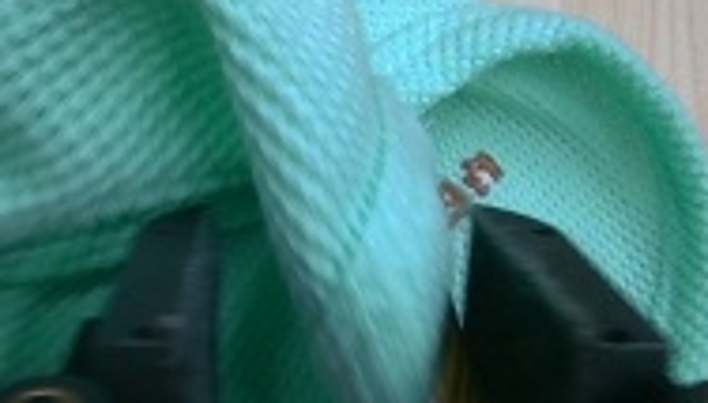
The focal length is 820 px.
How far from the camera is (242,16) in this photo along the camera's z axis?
8.6 cm

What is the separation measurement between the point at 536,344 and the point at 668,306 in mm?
91

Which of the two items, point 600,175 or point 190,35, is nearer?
point 190,35

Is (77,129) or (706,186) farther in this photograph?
(706,186)

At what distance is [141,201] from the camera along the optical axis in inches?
3.80

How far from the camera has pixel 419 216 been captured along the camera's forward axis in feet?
0.314

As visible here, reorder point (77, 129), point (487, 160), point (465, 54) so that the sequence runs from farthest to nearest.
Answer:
point (487, 160) → point (465, 54) → point (77, 129)

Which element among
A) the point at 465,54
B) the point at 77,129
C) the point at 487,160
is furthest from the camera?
the point at 487,160

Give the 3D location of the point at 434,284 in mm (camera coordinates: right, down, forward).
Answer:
(9, 10, 97)

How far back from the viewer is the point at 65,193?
0.302 ft

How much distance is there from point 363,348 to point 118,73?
0.041m

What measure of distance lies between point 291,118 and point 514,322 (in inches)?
1.25

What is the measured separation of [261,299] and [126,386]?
3.7 centimetres

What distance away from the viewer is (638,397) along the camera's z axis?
7.5cm

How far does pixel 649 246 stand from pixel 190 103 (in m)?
0.110

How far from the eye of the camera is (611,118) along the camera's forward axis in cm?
17.0

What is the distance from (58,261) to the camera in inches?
3.94

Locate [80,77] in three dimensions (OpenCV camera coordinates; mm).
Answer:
(-30, -14, 88)

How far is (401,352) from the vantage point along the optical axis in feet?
0.295

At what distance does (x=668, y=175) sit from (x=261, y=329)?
102 millimetres

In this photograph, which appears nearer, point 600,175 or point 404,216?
point 404,216

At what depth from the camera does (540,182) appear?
6.60 inches

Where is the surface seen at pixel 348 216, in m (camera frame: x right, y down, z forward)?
(-0.001, 0.002, 0.088)
